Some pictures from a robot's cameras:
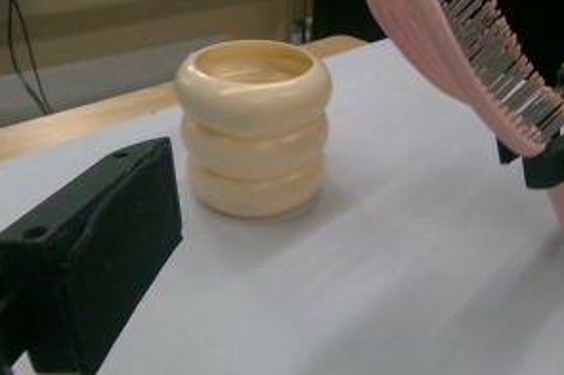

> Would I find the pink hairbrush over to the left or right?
right
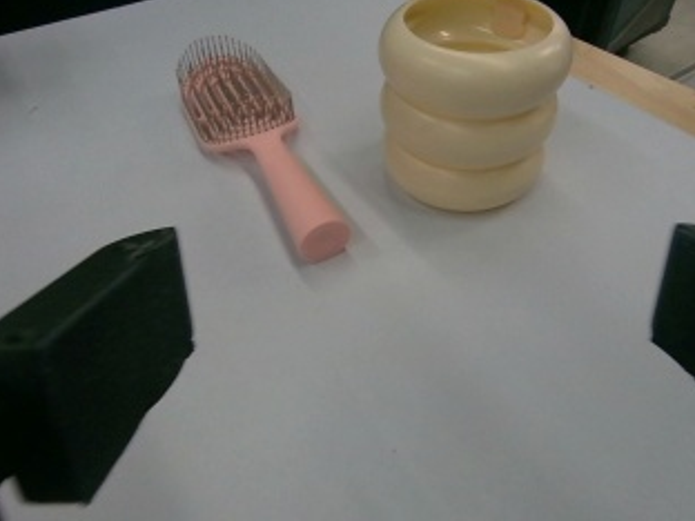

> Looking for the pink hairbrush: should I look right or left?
left
